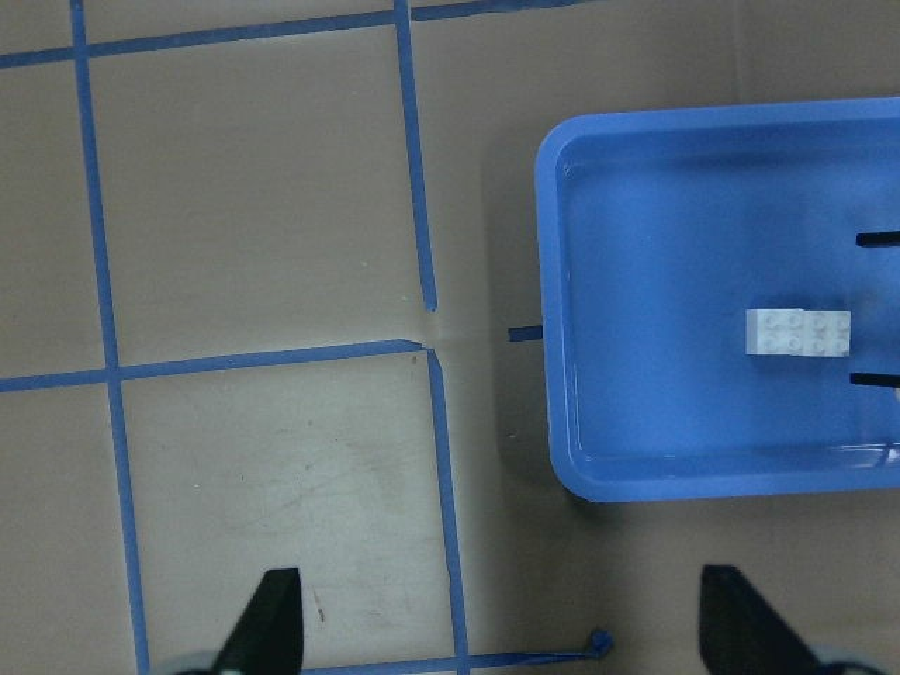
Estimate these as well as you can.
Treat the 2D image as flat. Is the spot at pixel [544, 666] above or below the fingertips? below
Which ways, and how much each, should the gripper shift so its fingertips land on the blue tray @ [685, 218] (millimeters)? right 153 millimeters, up 109 millimeters, forward 328 millimeters
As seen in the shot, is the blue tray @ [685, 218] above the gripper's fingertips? yes
